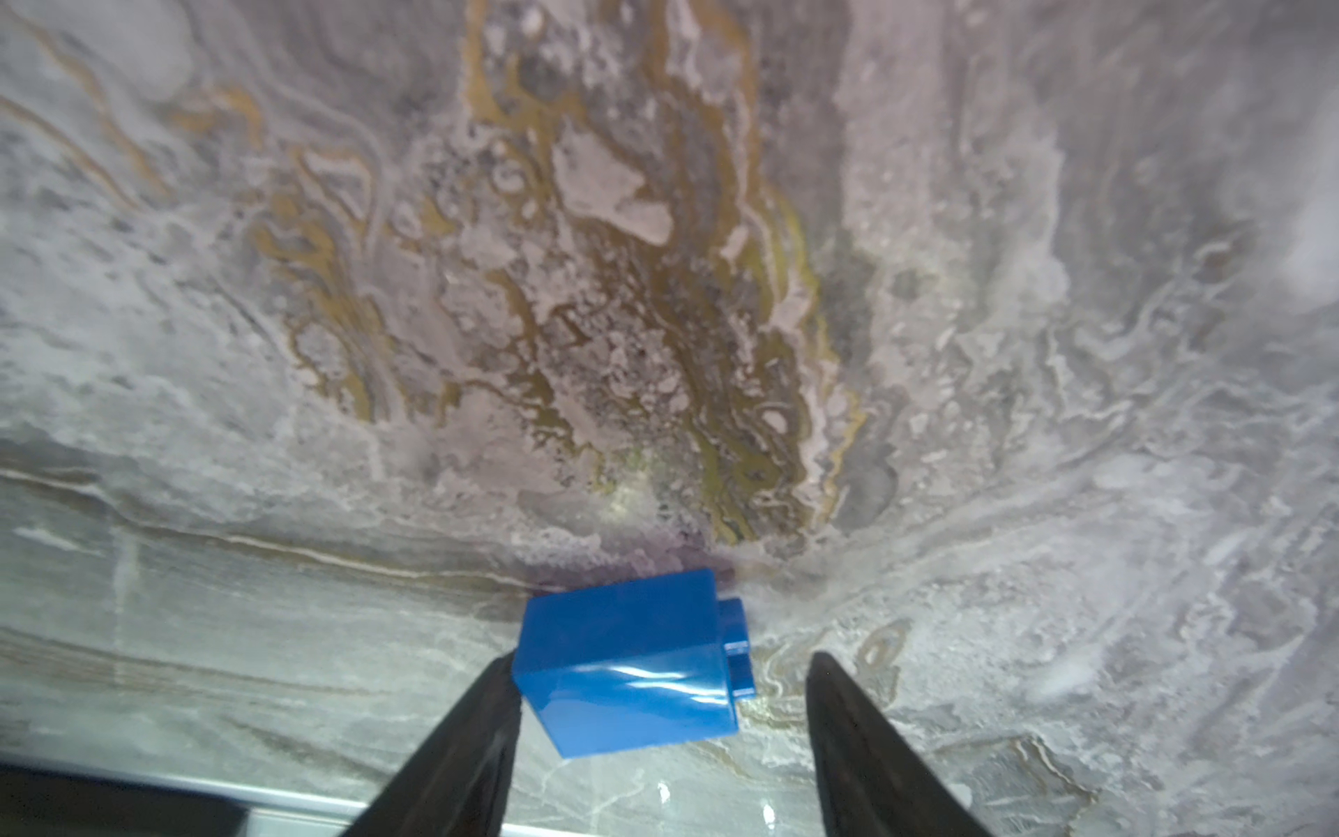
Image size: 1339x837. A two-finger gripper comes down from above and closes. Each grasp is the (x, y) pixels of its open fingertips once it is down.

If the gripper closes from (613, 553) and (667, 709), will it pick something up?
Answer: Yes

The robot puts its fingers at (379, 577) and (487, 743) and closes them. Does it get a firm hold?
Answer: No

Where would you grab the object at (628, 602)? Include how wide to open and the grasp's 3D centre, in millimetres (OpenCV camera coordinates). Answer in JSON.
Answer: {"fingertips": [[472, 704], [840, 578]], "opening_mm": 87, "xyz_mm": [-5, 47, 100]}

